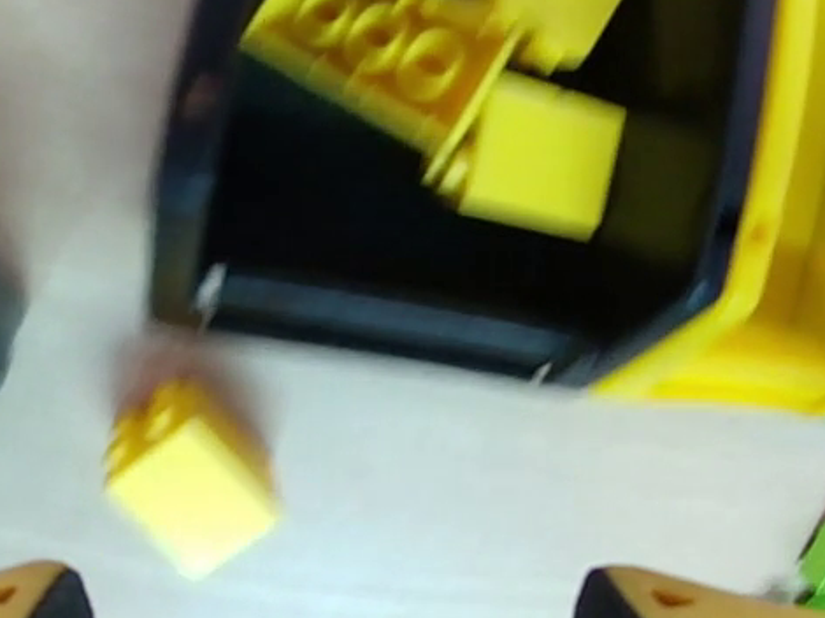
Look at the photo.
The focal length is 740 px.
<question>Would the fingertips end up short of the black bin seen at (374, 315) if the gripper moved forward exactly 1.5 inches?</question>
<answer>Yes.</answer>
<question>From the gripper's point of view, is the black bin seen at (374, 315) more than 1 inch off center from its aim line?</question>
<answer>No.</answer>
